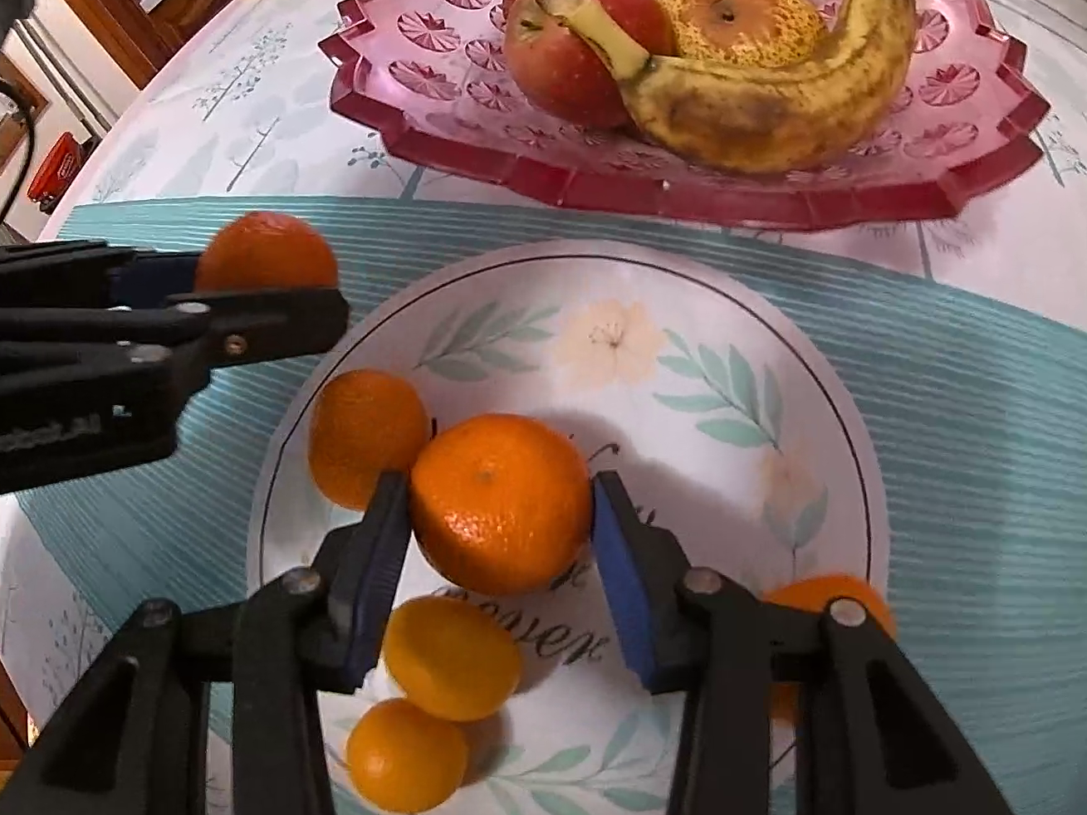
Which sits further from the lens, the large orange near (499, 490) or the white floral plate?
a. the white floral plate
b. the large orange
a. the white floral plate

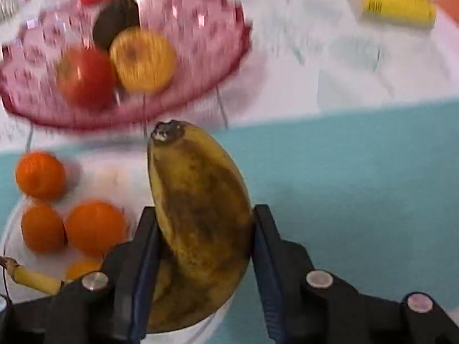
Which sits further from the lens, the plate near (208, 32) or the yellow fruit near (202, 204)?
a. the yellow fruit
b. the plate
b. the plate

